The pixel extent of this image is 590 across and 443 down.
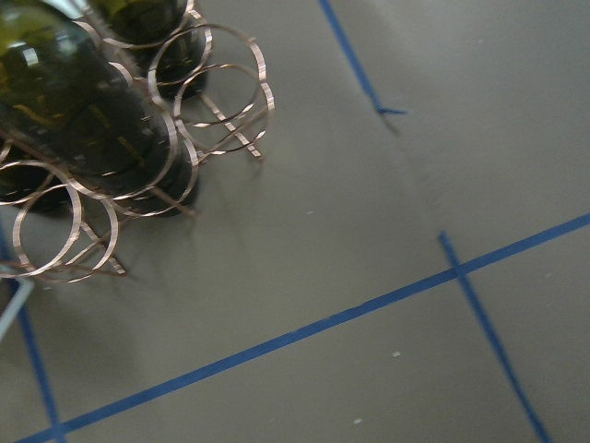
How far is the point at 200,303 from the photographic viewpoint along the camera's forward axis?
1.313 feet

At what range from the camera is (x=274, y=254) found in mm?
407

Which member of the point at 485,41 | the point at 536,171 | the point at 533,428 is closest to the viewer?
the point at 533,428

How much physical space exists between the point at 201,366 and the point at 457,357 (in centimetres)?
23.1

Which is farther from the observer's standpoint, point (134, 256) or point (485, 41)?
point (485, 41)

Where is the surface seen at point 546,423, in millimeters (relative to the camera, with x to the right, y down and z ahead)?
(219, 174, 372)

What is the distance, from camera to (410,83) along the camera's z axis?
0.437m

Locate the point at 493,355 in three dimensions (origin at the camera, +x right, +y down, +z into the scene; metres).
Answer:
(0.177, 0.118, 0.383)

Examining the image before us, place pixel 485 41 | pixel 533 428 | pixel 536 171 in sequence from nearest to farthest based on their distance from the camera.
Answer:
1. pixel 533 428
2. pixel 536 171
3. pixel 485 41

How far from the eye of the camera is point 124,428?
38.2cm

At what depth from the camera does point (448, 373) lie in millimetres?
381

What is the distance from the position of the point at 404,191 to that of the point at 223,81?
8.45 inches

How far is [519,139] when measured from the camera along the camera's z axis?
42.3 cm

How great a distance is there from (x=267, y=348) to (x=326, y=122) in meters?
0.226

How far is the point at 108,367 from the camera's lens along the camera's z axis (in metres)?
0.392

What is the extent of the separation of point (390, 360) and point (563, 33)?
380mm

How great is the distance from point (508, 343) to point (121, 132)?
362mm

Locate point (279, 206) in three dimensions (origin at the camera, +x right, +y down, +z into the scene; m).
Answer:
(-0.015, -0.017, 0.416)

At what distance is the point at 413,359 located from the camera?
38.4 centimetres

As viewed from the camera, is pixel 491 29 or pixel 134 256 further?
pixel 491 29

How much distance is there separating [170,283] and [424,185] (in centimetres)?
26.1

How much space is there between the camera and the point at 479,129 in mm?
426

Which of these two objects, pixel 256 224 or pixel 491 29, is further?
pixel 491 29
